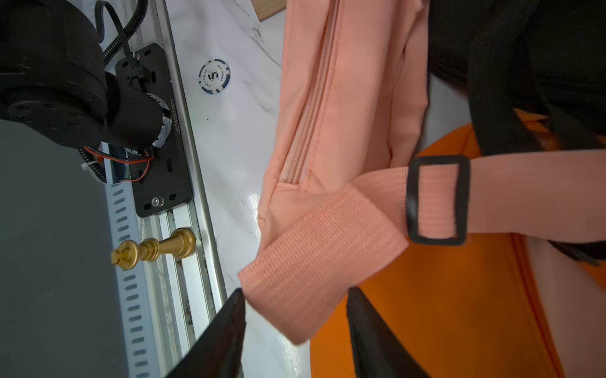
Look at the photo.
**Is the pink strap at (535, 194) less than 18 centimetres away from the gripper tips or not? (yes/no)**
yes

